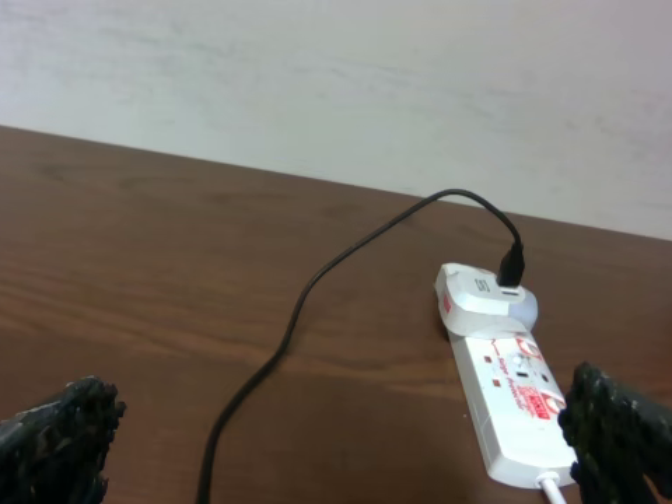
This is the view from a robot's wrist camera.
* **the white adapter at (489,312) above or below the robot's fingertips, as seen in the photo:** above
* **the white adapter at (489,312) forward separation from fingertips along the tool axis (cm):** 22
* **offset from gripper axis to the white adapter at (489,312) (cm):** 12 right, 11 down
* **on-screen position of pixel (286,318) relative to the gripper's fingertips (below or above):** above
